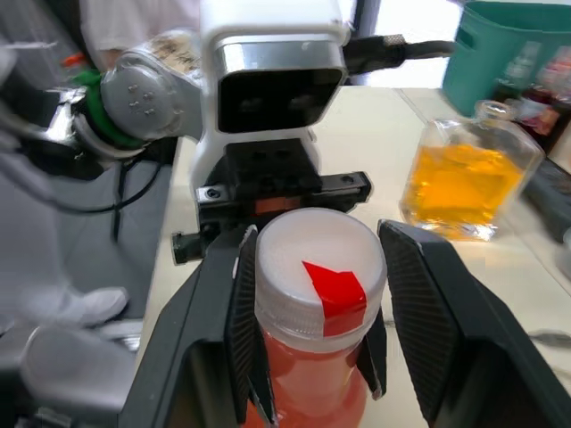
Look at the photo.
Of the surface at 100,373 and the surface at 142,139, which sits deeper in the scene? Answer in a sentence.
Answer:
The more distant is the surface at 100,373.
Of the surface at 261,274 and the surface at 530,210, which sits deeper in the scene? Answer in a sentence.
Answer:
The more distant is the surface at 530,210.
Of the surface at 306,174 and the surface at 28,383, which sits deeper in the scene? Answer in a sentence.
Answer:
The more distant is the surface at 28,383.
How far off is the surface at 435,281 from whoever took this picture? In meters, please. Answer in a sentence.
Answer:
The surface at 435,281 sits about 0.067 m away.
How much is the distance from the surface at 530,210 to the surface at 435,281? In meters, please. Answer in a sentence.
Answer:
The distance is about 0.444 m.
